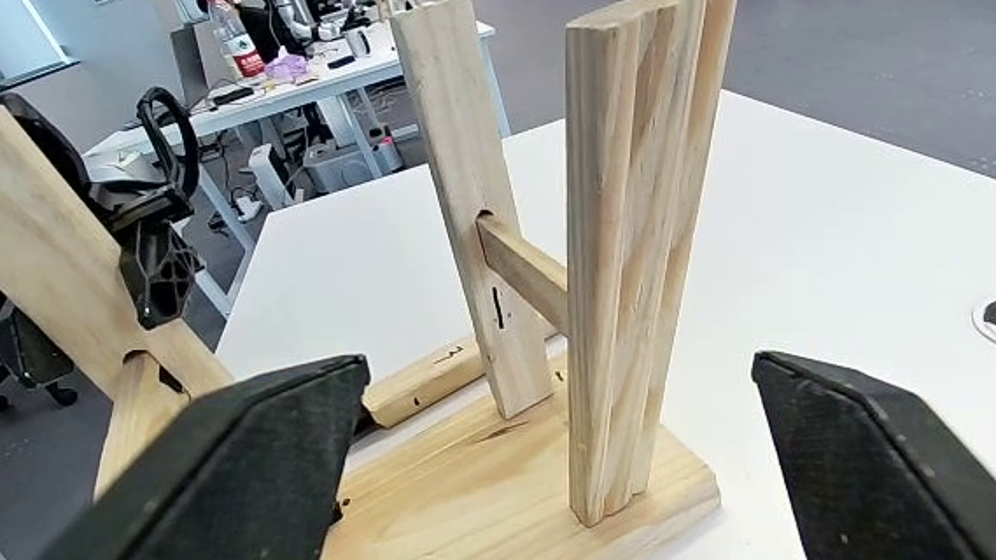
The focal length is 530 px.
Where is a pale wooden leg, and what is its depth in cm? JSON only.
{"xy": [436, 35], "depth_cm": 18.8}
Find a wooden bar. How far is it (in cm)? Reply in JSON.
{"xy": [534, 275], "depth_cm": 19.9}
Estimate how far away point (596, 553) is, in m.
0.247
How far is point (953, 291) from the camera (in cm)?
35.7
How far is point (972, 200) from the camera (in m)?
0.430
